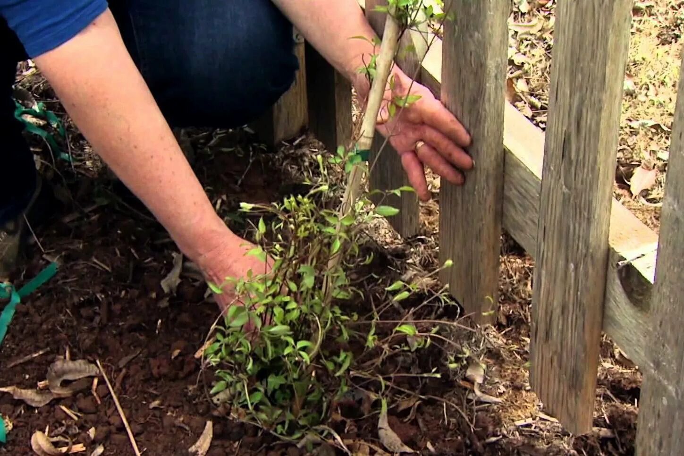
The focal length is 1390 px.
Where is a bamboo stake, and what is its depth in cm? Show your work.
Pixel: (372, 108)
Edges: (335, 265), (392, 8)
Apparent size = sqrt((392 - 335)^2 + (265 - 8)^2) = 263 px
True size ≈ 35.0 cm
Distance from the camera = focal length * true size / apparent size = 1390 * 35.0 / 263 = 185.0 cm
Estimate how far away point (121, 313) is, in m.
2.23
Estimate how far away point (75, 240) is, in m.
2.41
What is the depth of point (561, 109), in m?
1.79
